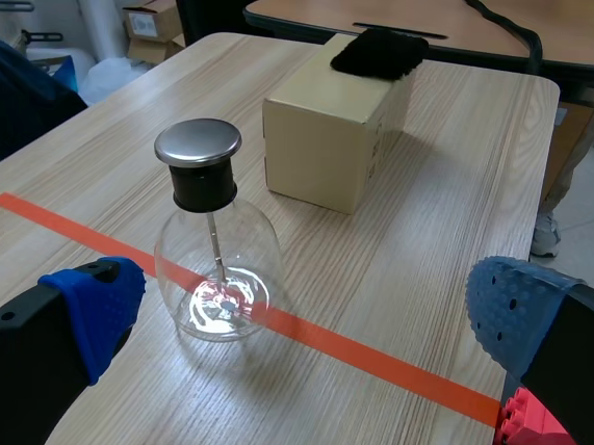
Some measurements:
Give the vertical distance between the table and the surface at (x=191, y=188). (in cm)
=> 13.0 cm
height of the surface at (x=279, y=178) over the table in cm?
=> 1.8 cm
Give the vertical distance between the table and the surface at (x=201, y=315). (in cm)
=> 3.6 cm
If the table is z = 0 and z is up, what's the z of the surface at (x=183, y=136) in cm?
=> 15.3 cm
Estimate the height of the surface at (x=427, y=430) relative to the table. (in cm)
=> 0.0 cm
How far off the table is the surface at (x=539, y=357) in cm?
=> 19.8 cm
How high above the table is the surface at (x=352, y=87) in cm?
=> 10.0 cm
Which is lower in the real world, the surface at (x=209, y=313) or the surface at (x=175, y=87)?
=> The surface at (x=175, y=87)
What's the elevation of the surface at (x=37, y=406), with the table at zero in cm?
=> 20.5 cm
